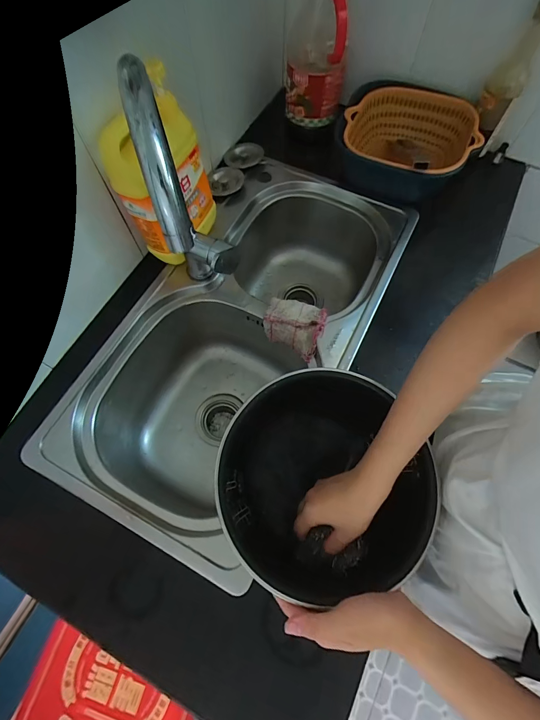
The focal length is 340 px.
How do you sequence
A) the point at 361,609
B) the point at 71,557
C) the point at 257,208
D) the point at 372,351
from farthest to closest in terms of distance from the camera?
the point at 257,208, the point at 372,351, the point at 71,557, the point at 361,609

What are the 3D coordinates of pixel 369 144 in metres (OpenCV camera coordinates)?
(0.209, -0.451, 0.706)

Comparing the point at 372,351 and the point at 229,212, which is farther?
the point at 229,212

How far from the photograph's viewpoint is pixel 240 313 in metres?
0.617

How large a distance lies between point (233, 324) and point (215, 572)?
41.0 centimetres

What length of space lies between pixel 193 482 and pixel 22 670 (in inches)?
40.46

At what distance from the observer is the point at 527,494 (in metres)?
0.247

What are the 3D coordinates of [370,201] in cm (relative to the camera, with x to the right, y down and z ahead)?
(19.7, -30.9, 65.9)

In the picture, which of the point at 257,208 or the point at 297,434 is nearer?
the point at 297,434

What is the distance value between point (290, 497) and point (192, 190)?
47.9cm

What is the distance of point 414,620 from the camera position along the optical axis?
0.971 feet

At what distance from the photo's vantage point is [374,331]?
0.566 meters

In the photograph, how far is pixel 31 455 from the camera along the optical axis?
47.6 centimetres

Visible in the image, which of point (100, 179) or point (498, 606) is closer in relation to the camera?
point (498, 606)

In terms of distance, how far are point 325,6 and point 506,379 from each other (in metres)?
0.635

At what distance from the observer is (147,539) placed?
1.453ft

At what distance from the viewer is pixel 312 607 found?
31.6cm

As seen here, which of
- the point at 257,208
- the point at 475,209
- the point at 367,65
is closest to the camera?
the point at 257,208

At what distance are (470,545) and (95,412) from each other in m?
0.517

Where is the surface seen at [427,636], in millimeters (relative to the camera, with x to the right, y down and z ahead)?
(134, 235, 287)

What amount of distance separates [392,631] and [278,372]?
487 mm

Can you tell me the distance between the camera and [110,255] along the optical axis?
548 mm

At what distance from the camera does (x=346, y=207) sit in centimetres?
68.1
